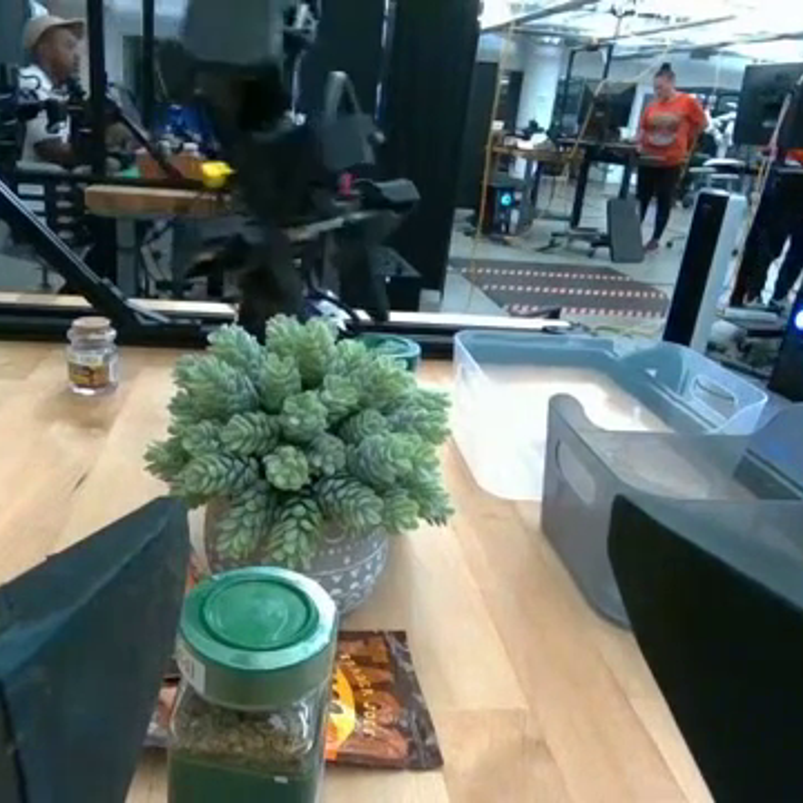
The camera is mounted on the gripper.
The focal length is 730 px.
The straight-line distance between the gripper tips and the jar located at [255, 647] is 99 mm.
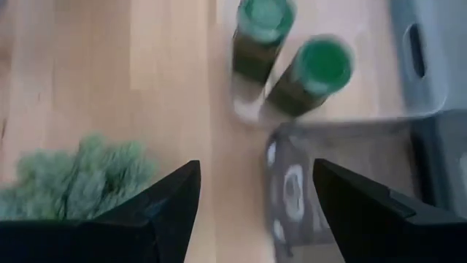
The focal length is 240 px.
The straight-line distance between the gripper tips and the spiky green ball is 121 mm.
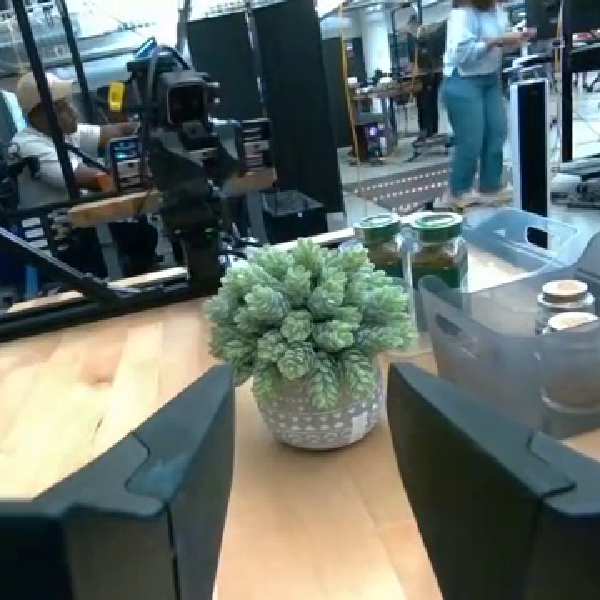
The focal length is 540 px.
The straight-line distance between the gripper tips and the jar located at [565, 297] is 371 mm.
